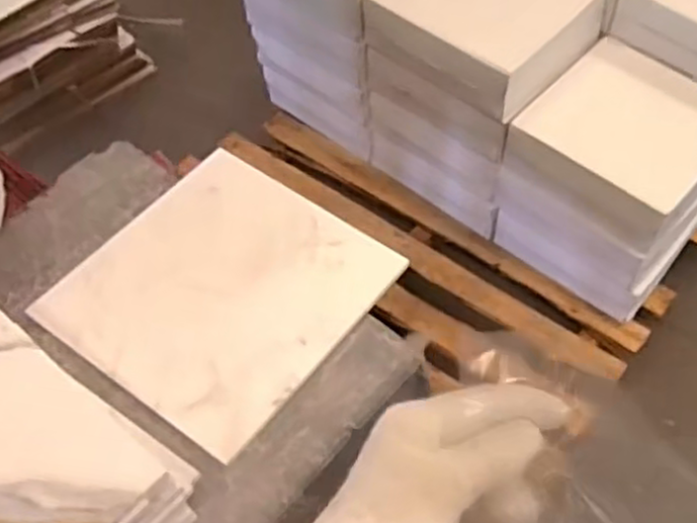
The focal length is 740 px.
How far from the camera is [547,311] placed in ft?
4.628

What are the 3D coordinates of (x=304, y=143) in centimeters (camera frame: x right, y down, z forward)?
(-8.6, -26.6, 172.6)

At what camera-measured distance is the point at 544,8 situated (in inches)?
51.08

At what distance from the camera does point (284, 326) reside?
834 mm

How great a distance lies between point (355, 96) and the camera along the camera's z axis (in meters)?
1.555

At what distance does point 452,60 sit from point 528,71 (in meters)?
0.132

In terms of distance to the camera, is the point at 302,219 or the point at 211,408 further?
the point at 302,219

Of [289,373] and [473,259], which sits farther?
[473,259]

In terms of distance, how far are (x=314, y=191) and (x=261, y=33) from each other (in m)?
0.348

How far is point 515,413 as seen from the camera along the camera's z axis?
0.353 meters

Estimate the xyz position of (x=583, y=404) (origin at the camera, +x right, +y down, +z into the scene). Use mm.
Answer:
(445, 268, 1326)

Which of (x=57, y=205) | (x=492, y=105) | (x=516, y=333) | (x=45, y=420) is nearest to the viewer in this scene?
(x=45, y=420)

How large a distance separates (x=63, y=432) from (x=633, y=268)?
3.040ft

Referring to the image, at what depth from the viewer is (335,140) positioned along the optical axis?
1.666m

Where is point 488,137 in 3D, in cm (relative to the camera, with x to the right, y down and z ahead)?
(25.9, -22.2, 131.4)

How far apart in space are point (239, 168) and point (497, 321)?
2.101ft

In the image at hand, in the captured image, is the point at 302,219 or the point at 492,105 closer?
the point at 302,219

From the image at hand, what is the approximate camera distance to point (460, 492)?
1.079 ft

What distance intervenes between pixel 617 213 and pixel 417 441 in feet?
3.226

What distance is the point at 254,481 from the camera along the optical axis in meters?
0.753

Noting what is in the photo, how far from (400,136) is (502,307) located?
412mm

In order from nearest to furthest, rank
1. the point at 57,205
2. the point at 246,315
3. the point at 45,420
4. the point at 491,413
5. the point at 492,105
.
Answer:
the point at 491,413, the point at 45,420, the point at 246,315, the point at 57,205, the point at 492,105

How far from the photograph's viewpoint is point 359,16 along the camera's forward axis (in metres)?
1.396
